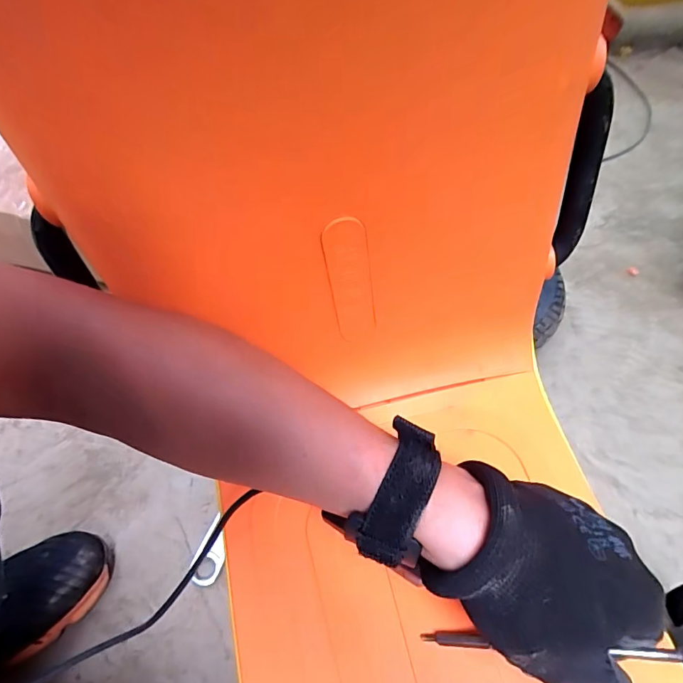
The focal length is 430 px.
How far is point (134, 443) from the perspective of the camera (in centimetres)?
22.6

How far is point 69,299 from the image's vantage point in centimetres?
20.9

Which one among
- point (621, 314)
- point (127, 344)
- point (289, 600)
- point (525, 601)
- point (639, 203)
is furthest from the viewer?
point (639, 203)

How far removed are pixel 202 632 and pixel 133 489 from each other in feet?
0.669

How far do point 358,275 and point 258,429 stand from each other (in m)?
0.120

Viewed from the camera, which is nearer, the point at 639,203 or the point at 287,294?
the point at 287,294

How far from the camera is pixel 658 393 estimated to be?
2.152 ft

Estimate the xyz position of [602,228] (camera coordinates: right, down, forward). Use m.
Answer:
(0.518, -0.221, 0.880)

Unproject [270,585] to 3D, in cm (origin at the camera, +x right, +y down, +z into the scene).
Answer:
(-5.0, 17.1, 28.5)

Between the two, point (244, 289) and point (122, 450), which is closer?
point (244, 289)

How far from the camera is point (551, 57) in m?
0.209

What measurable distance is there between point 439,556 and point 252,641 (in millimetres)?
172

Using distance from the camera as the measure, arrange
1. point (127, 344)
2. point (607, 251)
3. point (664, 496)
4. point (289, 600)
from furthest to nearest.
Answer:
1. point (607, 251)
2. point (664, 496)
3. point (289, 600)
4. point (127, 344)

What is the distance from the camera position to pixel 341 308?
0.958ft

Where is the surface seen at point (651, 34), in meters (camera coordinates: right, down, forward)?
(0.995, -0.979, 1.473)

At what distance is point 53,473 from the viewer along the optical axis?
56.9cm

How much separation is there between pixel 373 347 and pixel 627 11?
1.637m

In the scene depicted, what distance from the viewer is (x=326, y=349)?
1.040 feet

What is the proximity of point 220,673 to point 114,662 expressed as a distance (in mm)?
114

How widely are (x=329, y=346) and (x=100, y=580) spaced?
0.408m

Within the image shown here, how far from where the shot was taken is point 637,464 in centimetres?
59.0

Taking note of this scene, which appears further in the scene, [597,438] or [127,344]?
[597,438]

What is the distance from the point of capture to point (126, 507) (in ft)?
1.773
